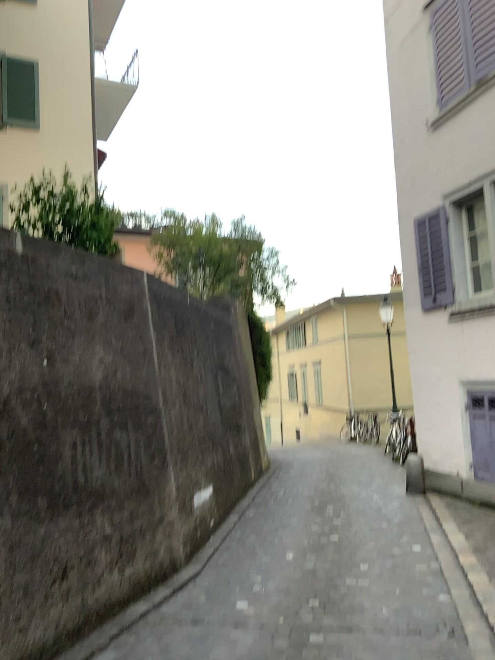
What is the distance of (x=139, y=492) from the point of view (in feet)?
15.0

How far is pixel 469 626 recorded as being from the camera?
3611 mm

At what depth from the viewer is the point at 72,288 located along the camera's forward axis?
13.5 ft

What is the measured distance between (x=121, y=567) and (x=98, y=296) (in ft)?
6.80

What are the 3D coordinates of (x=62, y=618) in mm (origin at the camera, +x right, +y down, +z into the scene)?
(-1149, 1790, 3381)

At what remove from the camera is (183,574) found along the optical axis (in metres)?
4.74

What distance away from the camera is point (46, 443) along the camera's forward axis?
354 centimetres

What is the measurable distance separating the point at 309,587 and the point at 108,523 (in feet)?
5.38

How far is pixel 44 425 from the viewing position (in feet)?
11.7

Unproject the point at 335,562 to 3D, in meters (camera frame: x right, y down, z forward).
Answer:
(0.76, 2.06, 4.83)

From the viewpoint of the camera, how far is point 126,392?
4602 millimetres

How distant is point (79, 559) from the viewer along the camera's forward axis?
3.65 m

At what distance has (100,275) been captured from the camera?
4.45 m

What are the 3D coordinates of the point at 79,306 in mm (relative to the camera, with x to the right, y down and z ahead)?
(-1281, -162, 4172)
